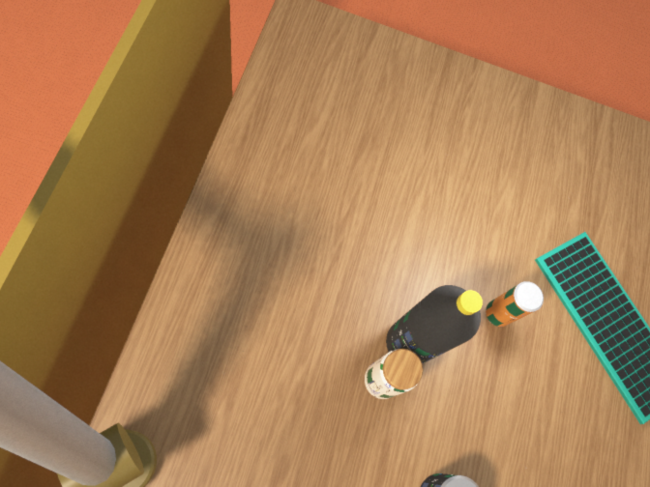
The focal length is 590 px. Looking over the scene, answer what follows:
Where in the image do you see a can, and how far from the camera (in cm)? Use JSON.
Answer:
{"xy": [515, 303], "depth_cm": 97.8}

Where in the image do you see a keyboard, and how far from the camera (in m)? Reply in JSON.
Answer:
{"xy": [613, 328], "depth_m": 1.103}

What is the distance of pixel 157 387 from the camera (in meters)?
0.98

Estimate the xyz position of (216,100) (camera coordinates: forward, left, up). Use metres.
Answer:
(1.586, 0.289, 0.380)

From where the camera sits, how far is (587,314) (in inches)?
43.65

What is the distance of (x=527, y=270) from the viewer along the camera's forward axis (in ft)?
3.74

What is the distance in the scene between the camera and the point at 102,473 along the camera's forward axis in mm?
732

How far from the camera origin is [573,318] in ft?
3.65

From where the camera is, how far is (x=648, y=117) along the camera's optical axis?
226.3 centimetres

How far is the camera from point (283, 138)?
116.4 centimetres

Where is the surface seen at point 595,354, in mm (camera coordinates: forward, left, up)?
(1095, -515, -211)

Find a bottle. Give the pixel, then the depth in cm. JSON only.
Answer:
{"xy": [437, 323], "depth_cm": 81.5}

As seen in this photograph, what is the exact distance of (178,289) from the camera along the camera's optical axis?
3.409ft

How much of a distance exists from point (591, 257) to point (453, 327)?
0.50 m

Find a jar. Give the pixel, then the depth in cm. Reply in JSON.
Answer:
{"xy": [394, 374], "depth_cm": 88.5}

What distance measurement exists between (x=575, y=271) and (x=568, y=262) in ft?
0.07

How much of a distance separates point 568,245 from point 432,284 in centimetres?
29.6

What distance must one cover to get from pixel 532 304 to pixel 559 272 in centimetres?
20.1
